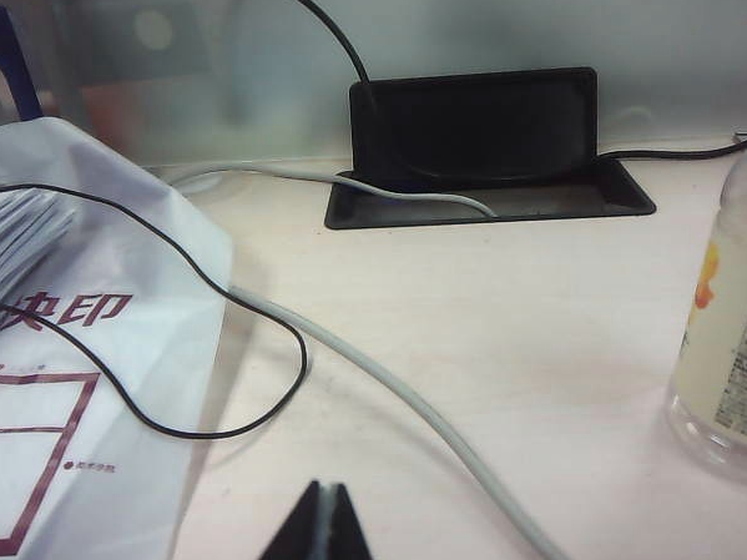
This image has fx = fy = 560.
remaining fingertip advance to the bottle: 114 millimeters
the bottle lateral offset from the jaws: right 145 millimeters
